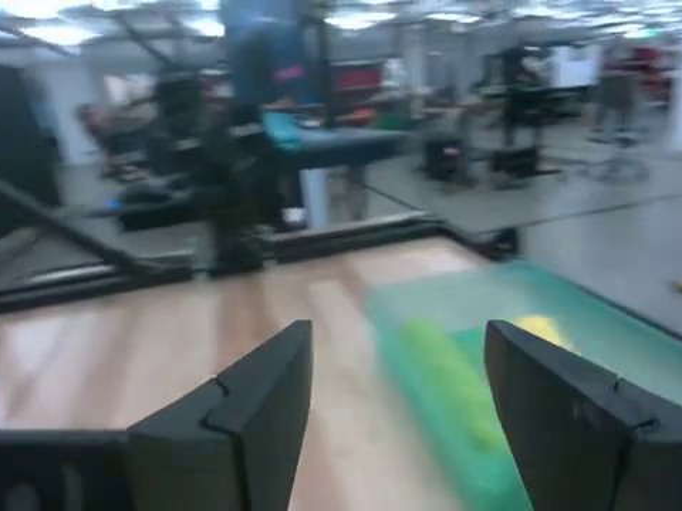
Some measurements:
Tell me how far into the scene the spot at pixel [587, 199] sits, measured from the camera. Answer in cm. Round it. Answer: 417 cm
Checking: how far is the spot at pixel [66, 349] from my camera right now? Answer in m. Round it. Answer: 0.55 m
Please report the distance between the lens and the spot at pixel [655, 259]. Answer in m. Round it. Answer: 2.82 m
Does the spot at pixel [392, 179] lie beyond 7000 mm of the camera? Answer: no
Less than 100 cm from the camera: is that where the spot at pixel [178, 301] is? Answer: yes
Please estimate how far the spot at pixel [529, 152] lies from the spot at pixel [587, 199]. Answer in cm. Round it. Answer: 99 cm
